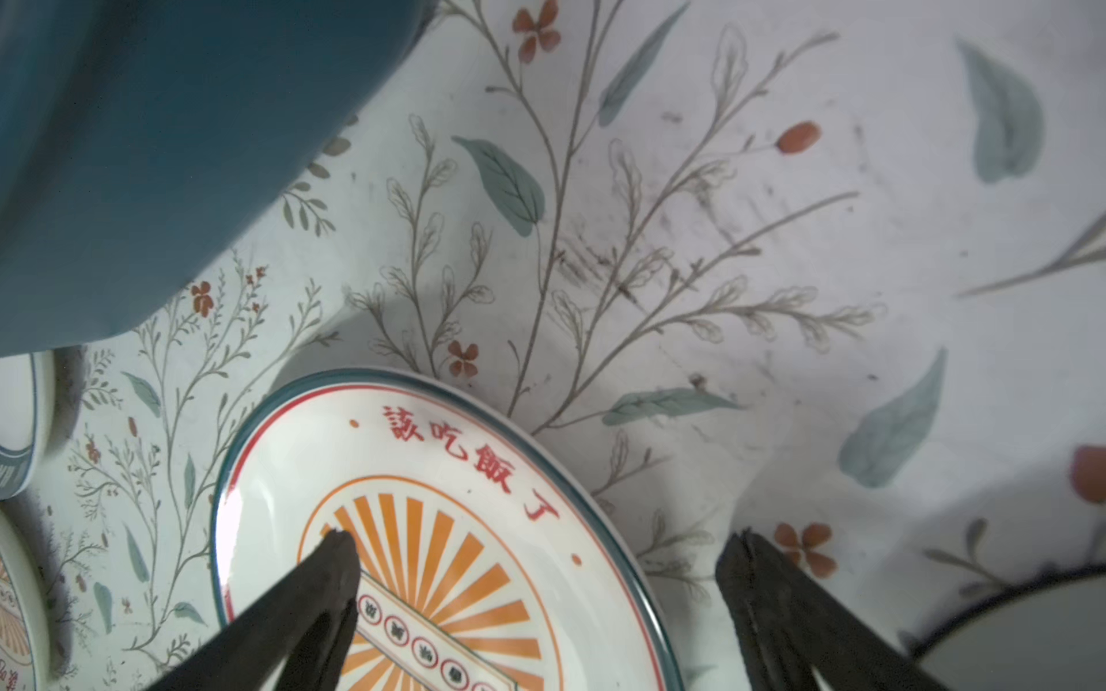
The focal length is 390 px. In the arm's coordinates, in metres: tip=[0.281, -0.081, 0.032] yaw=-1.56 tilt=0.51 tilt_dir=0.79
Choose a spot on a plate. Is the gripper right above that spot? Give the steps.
Plate: at (504, 593)
Where the gripper would land: (562, 526)
Gap right in the picture ≈ -0.021 m
Gap up in the picture ≈ -0.028 m
Picture right, in the arm's axes = (cos(yaw), sin(yaw)) = (cos(-1.56), sin(-1.56)) = (0.011, -1.000)
Picture up, in the arm's axes = (-sin(yaw), cos(yaw)) = (1.000, 0.011)
Move = gap right × picture right + gap up × picture up = -0.021 × (0.011, -1.000) + (-0.028) × (1.000, 0.011) = (-0.028, 0.021) m
Goal = tip + move = (0.281, -0.081) + (-0.028, 0.021) = (0.253, -0.060) m
Length of the move = √((-0.028)² + 0.021²) = 0.035 m
Lined up (within 0.02 m)? 0.035 ≥ 0.02, so no
